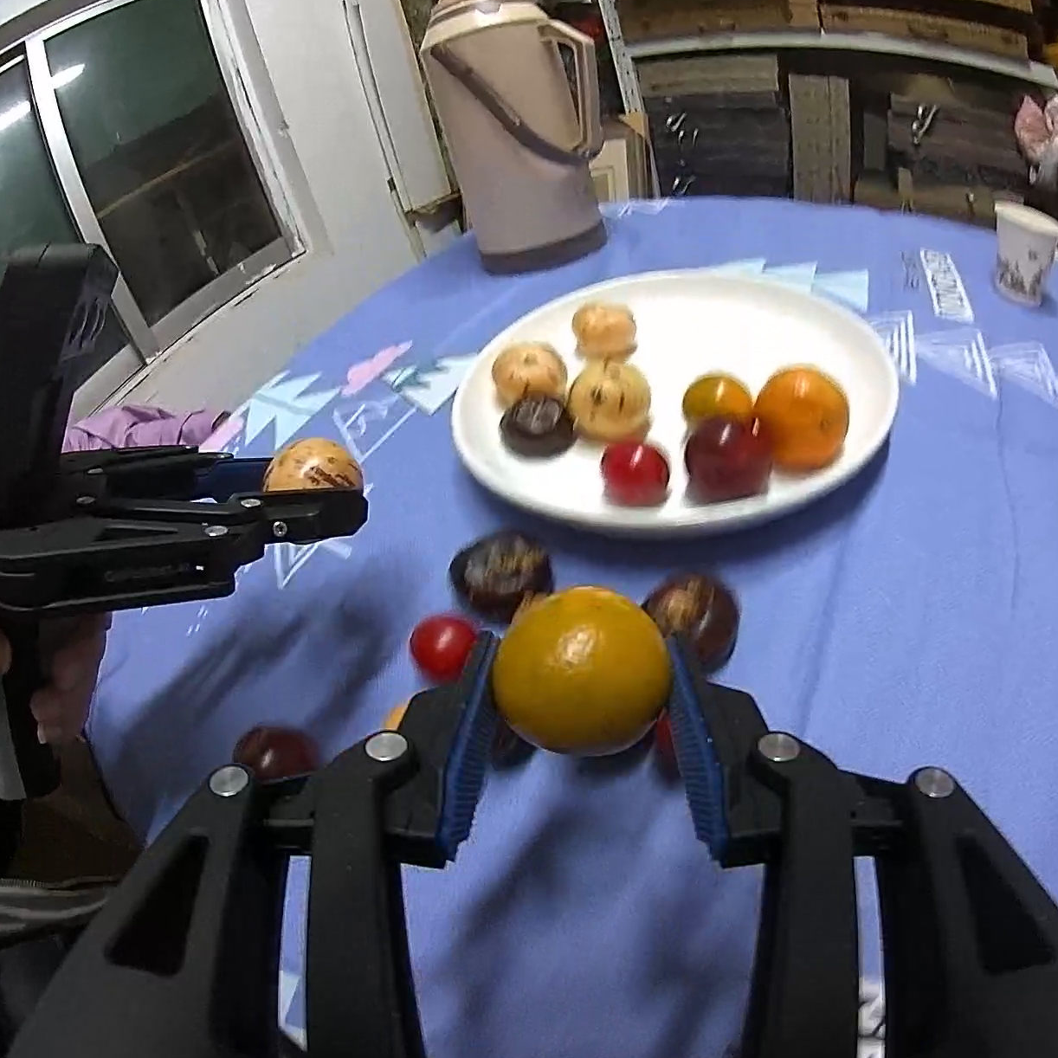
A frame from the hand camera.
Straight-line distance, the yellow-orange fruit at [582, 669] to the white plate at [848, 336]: 28.9 centimetres.
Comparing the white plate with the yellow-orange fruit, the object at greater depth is the white plate.
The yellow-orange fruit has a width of 3.7 centimetres.
